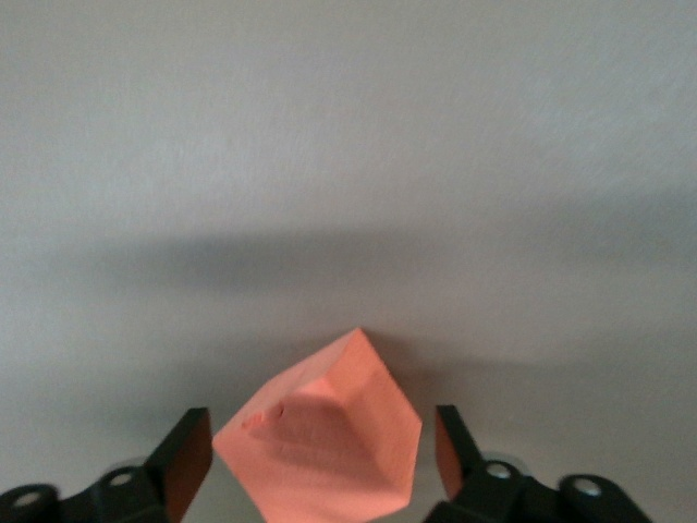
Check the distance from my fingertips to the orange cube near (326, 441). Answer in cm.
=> 1.3 cm.
